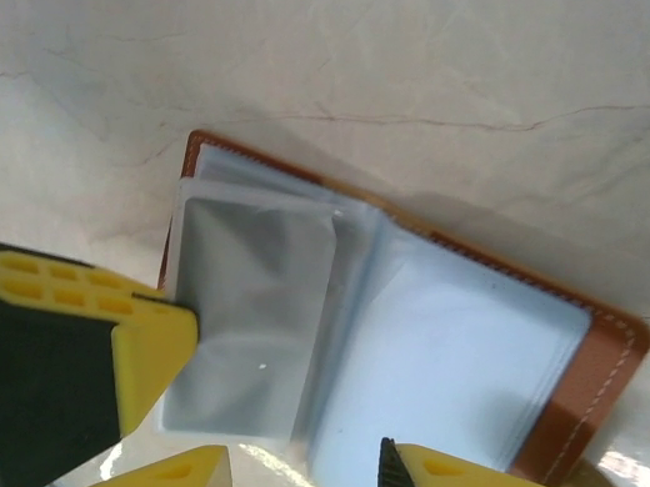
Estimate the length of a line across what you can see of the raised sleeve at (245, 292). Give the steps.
Real size ≈ 8.9 cm
Edge pixels: (225, 434), (260, 189)
Apparent size = sqrt((260 - 225)^2 + (434 - 189)^2) = 247 px
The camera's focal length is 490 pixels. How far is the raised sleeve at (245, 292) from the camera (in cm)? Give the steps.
Depth = focal length * real size / apparent size = 490 * 8.9 / 247 = 17.7 cm
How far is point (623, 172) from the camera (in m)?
0.119
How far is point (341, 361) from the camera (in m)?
0.162
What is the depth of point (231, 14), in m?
0.167
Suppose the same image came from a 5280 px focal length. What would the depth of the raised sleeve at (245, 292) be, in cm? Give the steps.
Depth = focal length * real size / apparent size = 5280 * 8.9 / 247 = 190.3 cm
